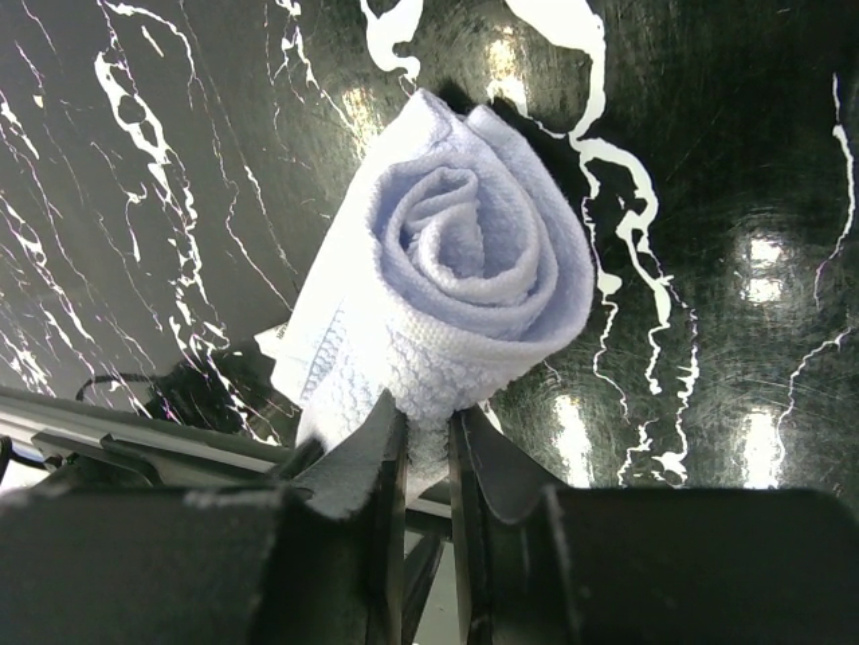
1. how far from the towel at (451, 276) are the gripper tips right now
4.7 centimetres
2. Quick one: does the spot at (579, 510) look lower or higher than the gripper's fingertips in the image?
lower
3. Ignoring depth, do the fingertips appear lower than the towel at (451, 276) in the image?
yes
